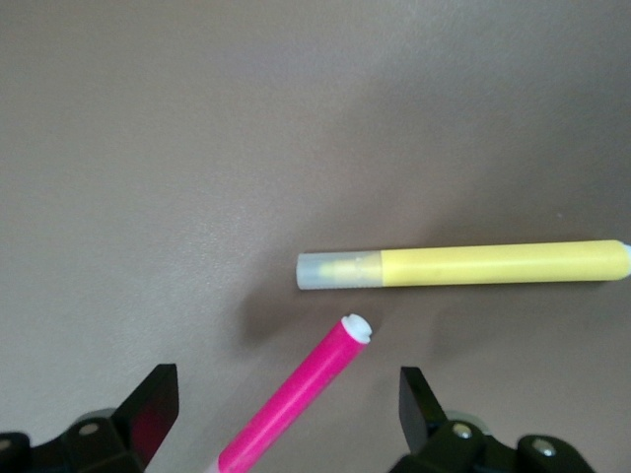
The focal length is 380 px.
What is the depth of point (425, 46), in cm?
15.4
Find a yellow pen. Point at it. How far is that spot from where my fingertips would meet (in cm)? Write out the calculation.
Where the fingertips would meet: pixel (292, 376), depth ~ 16.4 cm
Yellow pen: pixel (603, 260), depth ~ 15.4 cm
Forward = object depth - fingertip depth = 15.4 - 16.4 = -1.0 cm
Right of the fingertips ~ 12.7 cm
Down from the fingertips ~ -5.1 cm
Distance = sqrt(forward**2 + right**2 + down**2) = sqrt((-1.0)**2 + 12.7**2 + (-5.1)**2) = 13.7 cm
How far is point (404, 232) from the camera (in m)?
0.17
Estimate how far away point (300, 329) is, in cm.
17.6
